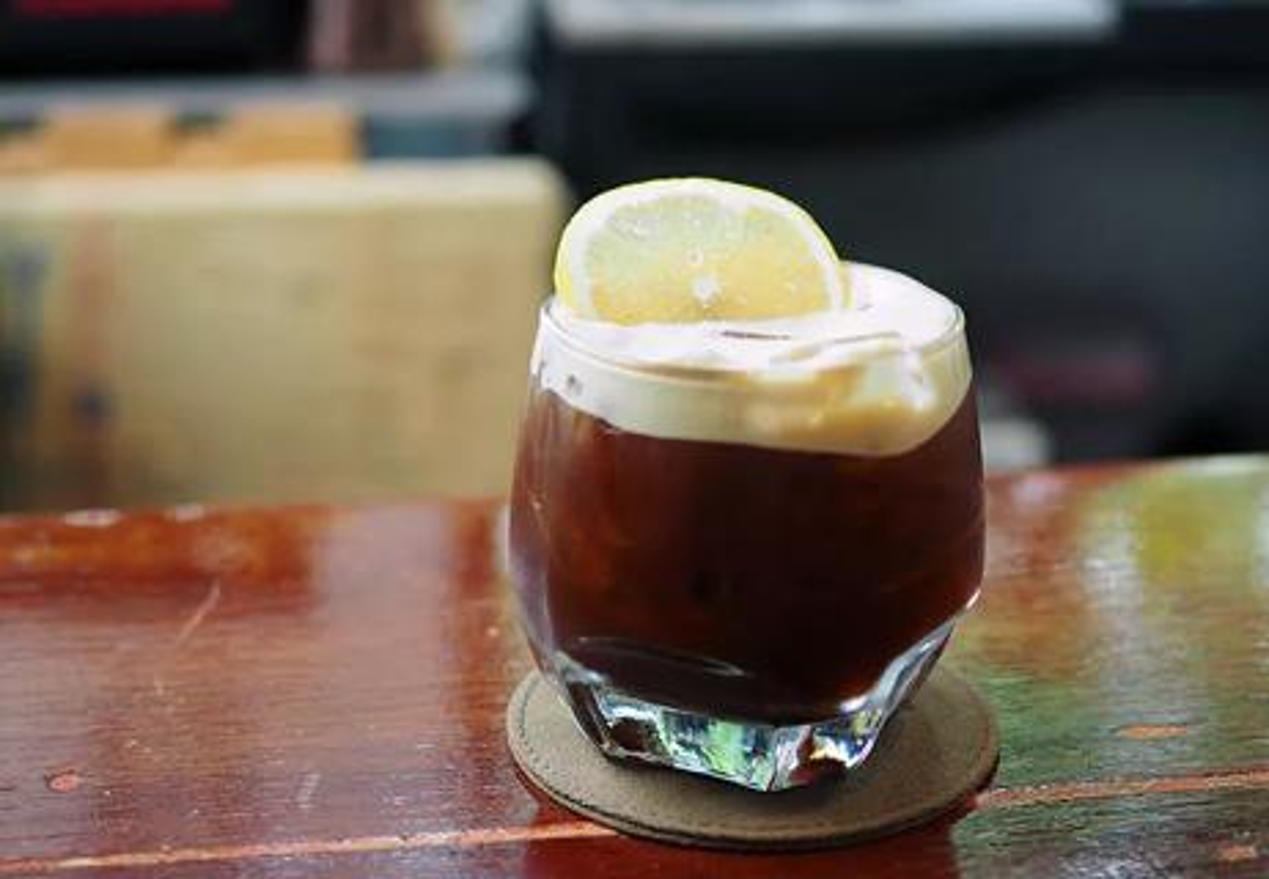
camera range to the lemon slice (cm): 52.3
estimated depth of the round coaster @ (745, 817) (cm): 51.6
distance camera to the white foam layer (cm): 49.5
